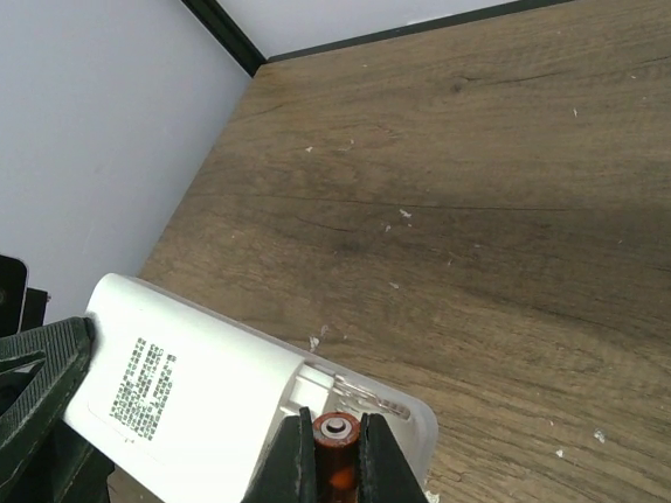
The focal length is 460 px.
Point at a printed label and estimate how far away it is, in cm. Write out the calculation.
Location: (145, 388)
Edges: (130, 428), (160, 348)
Size in pixels = sqrt((160 - 130)**2 + (428 - 348)**2) = 85 px
Real size ~ 2.5 cm
Distance = focal length * real size / size in pixels = 460 * 2.5 / 85 = 13.5 cm
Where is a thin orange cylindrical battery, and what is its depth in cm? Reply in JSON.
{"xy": [334, 428], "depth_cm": 8.7}
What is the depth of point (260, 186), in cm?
55.5
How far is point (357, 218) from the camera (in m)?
0.437
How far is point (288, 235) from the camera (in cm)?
48.3
